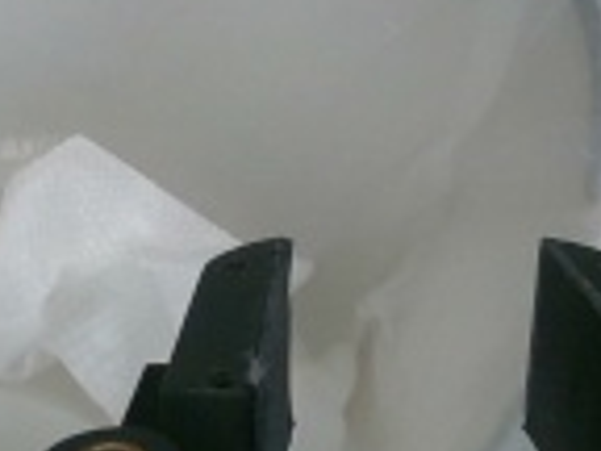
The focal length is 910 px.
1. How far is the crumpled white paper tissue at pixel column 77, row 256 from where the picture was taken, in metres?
About 0.277 metres.
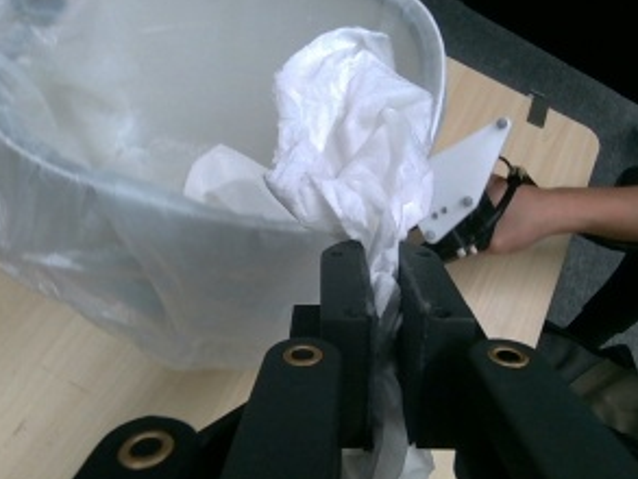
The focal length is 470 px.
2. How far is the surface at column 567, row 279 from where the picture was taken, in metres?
About 1.222 metres.
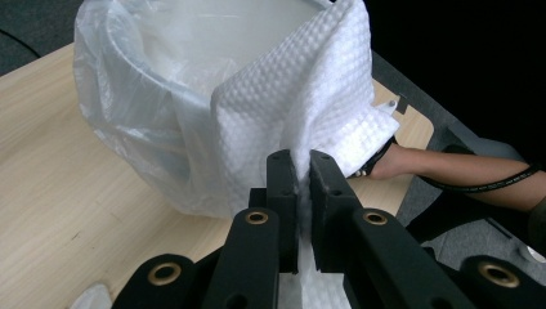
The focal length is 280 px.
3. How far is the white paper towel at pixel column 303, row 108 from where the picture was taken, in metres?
About 0.113 metres.
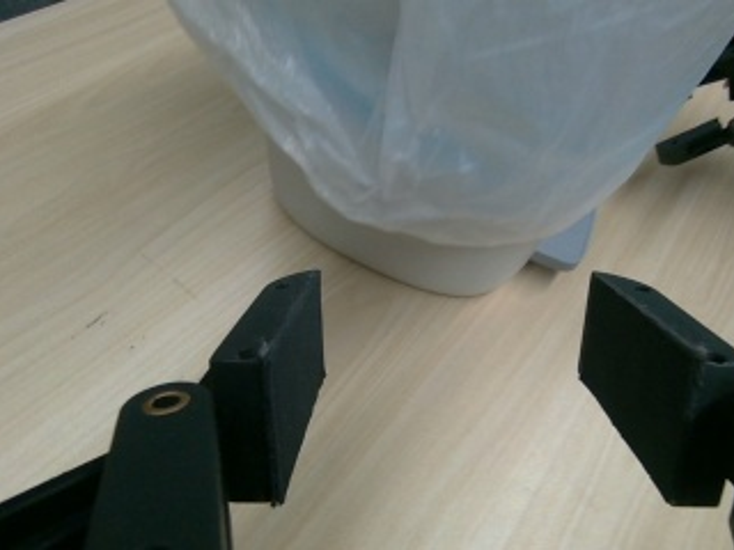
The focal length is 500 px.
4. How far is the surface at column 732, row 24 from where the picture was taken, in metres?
About 0.162 metres.
